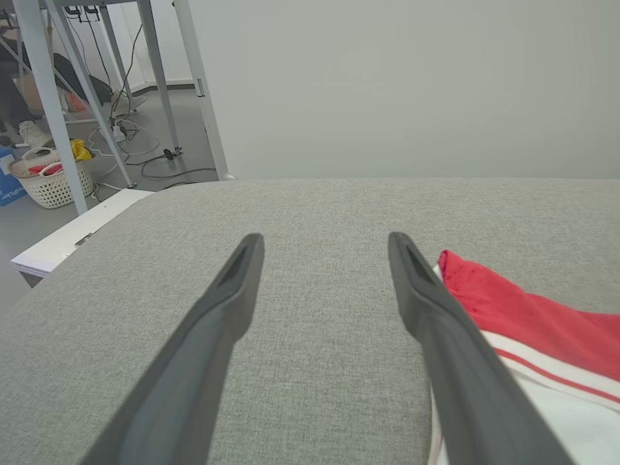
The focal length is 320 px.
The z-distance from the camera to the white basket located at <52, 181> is 1194 mm.
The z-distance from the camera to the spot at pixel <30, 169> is 1224 mm.
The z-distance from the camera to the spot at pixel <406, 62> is 536 mm.
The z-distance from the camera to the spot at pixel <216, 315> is 73 mm.
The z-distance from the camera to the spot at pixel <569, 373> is 172 mm.
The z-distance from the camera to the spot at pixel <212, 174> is 1377 mm.
